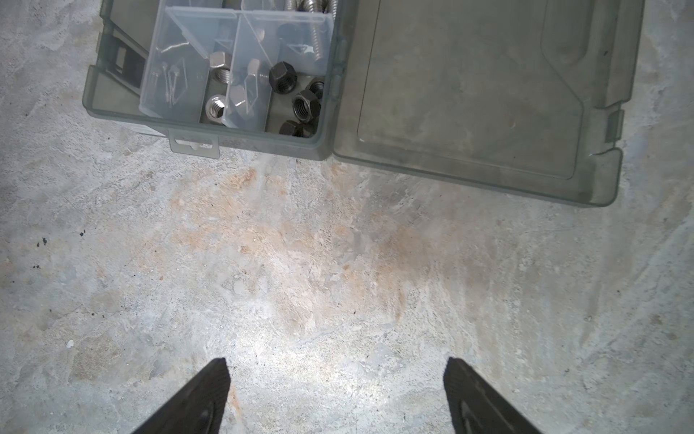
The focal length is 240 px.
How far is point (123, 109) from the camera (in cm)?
21.9
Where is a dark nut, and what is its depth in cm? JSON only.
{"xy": [283, 74], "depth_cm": 19.9}
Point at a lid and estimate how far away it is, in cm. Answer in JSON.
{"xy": [485, 91], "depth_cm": 19.5}
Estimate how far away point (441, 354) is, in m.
0.192
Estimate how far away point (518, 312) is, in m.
0.185
